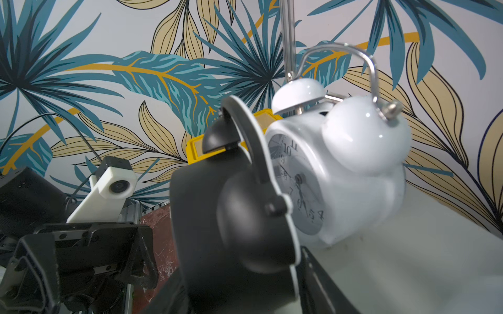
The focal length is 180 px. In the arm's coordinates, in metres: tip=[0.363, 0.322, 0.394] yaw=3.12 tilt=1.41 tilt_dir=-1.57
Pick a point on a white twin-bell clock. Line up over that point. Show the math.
White twin-bell clock: pixel (339, 177)
Spot straight below the gripper: (258, 289)
Gap right in the picture ≈ 0.047 m
Gap up in the picture ≈ 0.012 m
Picture right, in the arm's axes = (cos(yaw), sin(yaw)) = (cos(3.12), sin(3.12)) = (-1.000, 0.022)
Picture up, in the arm's axes = (-sin(yaw), cos(yaw)) = (-0.022, -1.000)
Move = gap right × picture right + gap up × picture up = 0.047 × (-1.000, 0.022) + 0.012 × (-0.022, -1.000) = (-0.047, -0.011) m
Target = tip + move = (0.363, 0.322) + (-0.047, -0.011) = (0.316, 0.311) m
Distance to move = √((-0.047)² + (-0.011)²) = 0.048 m
Lined up before moving (within 0.02 m)? 0.048 ≥ 0.02, so no
